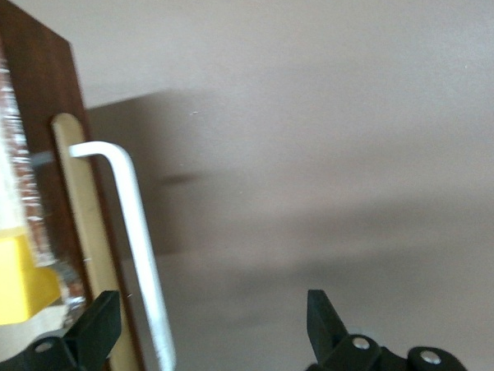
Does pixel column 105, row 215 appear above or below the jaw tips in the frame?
above
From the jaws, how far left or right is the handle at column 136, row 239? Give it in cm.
left 4.7
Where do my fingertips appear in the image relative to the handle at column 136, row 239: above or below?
below
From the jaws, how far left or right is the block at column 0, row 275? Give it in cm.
left 12.3
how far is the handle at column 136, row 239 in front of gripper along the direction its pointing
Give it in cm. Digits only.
2.4
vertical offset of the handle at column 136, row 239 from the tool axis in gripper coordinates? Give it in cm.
up 2.4
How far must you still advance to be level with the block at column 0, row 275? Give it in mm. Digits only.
17
